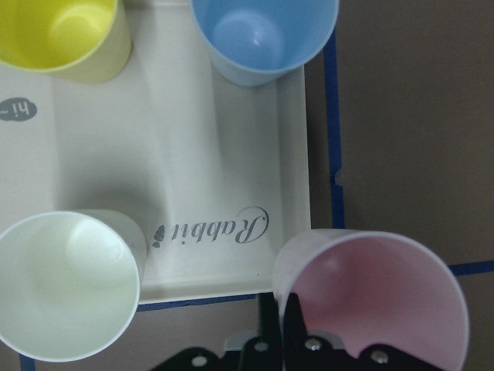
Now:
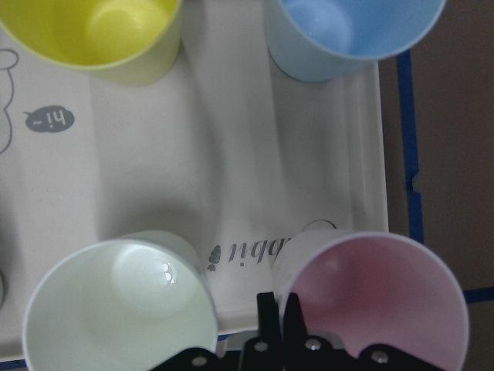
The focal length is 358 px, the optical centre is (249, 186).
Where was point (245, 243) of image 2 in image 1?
[186, 225]
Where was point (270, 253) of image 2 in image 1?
[208, 234]
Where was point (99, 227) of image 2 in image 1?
[57, 205]
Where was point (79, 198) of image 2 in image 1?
[39, 179]
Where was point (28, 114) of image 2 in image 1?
out of view
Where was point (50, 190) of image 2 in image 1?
[14, 171]
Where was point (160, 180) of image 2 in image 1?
[112, 166]
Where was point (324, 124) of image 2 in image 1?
[259, 123]
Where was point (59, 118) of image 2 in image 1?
[23, 109]
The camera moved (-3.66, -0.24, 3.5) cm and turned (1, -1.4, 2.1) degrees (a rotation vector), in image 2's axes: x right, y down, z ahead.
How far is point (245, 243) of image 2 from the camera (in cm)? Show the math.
Same point in image 1: (186, 225)
Lens distortion: small
Corrected for the turn = (186, 225) rotated by (-1, 1.4, -2.1) degrees = (196, 233)
Shift in x = 196 − 245 = -49 px
Pixels from centre = 196 − 249 = -53 px
Depth = (focal length × move right − pixels from centre × move ahead) ÷ shift = (358 × (-3.66) − (-53) × 3.5) ÷ (-49) = (-1310.28 − (-185.5)) ÷ (-49) = -1124.78 ÷ (-49) = 23.0 cm
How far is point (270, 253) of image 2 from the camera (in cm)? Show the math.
Same point in image 1: (208, 234)
Lens distortion: small
Corrected for the turn = (208, 234) rotated by (-1, 1.4, -2.1) degrees = (219, 242)
Shift in x = 219 − 270 = -51 px
Pixels from centre = 219 − 249 = -30 px
Depth = (focal length × move right − pixels from centre × move ahead) ÷ shift = (358 × (-3.66) − (-30) × 3.5) ÷ (-51) = (-1310.28 − (-105)) ÷ (-51) = -1205.28 ÷ (-51) = 23.6 cm
